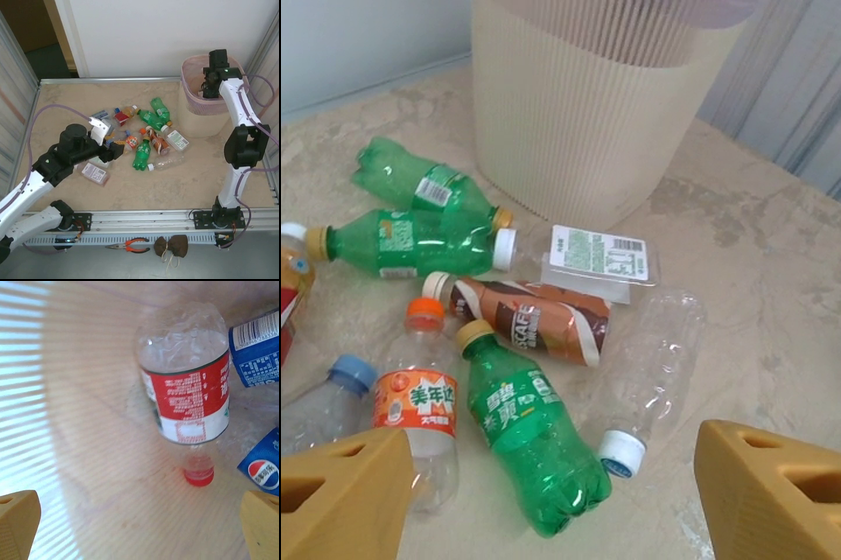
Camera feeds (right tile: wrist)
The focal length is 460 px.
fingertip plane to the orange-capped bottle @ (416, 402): 16.1 centimeters
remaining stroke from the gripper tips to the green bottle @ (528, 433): 15.7 centimeters
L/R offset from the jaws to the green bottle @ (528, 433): Left: 1.3 centimeters
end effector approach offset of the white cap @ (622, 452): 16.1 centimeters
